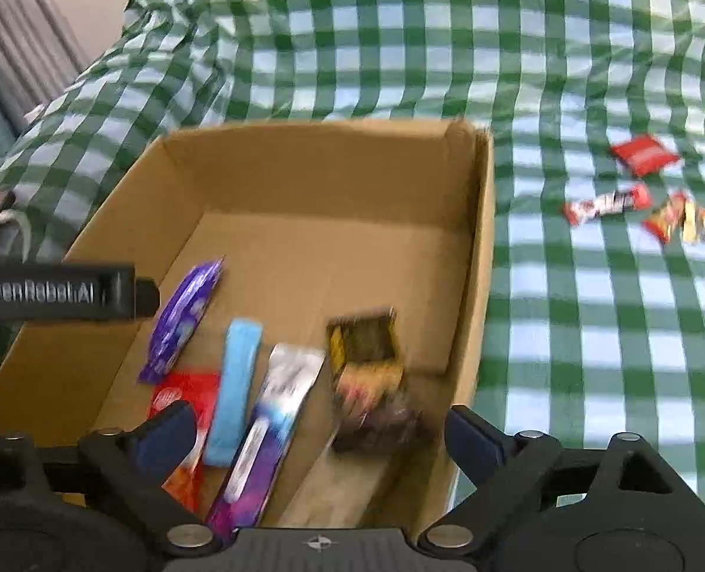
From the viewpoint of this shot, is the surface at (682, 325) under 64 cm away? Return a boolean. true
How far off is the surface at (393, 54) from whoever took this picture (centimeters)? approx. 52 cm
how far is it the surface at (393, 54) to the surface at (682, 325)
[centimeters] approx. 46 cm
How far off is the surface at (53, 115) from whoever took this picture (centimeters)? approx. 40 cm
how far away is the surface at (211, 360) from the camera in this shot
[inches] approx. 13 in
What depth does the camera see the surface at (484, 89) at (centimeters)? approx. 48 cm
